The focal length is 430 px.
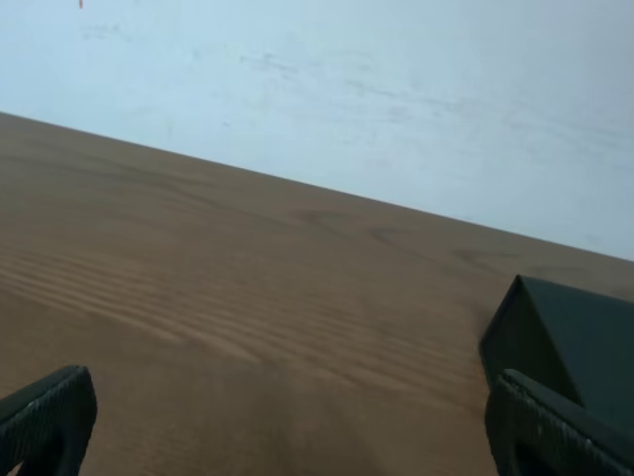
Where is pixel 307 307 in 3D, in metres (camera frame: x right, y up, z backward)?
(-0.010, -0.062, -0.386)

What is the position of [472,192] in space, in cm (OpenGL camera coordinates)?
(21.9, 6.5, -62.6)

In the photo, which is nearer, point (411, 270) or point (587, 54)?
point (411, 270)

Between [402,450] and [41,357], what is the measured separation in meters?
0.249

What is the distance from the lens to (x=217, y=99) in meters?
0.595

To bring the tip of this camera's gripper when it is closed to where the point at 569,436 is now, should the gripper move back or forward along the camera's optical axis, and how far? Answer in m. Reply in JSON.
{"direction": "back", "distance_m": 0.024}

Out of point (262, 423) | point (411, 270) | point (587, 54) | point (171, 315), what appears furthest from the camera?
point (587, 54)

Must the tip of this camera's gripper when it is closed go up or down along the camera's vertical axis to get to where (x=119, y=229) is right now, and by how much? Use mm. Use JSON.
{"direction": "up", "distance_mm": 43}

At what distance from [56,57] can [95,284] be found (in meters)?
0.425

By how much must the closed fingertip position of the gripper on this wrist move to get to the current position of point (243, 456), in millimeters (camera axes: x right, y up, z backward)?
(-37, -98, -159)

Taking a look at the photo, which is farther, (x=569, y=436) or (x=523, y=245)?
(x=523, y=245)

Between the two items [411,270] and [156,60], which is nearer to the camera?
[411,270]

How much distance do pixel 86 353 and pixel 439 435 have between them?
0.825ft

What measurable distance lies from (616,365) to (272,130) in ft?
1.559

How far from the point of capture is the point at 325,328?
0.367 meters

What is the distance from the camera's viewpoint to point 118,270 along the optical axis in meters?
0.369

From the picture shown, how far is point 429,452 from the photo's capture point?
0.943 ft

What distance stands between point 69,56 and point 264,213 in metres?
0.374

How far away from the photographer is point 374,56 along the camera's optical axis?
55.4 centimetres

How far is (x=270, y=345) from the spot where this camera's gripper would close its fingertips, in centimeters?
24.8

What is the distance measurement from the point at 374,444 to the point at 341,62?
0.457m

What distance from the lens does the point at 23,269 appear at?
1.124 ft

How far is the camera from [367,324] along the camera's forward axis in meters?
0.385

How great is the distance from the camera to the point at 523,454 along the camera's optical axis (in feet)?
0.278

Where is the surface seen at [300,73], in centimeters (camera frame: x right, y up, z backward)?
(-2.3, 21.9, -57.0)

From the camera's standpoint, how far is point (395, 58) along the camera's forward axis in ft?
1.814

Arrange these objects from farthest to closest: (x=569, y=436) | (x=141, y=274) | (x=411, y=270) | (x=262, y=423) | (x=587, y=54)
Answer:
(x=587, y=54)
(x=411, y=270)
(x=141, y=274)
(x=262, y=423)
(x=569, y=436)
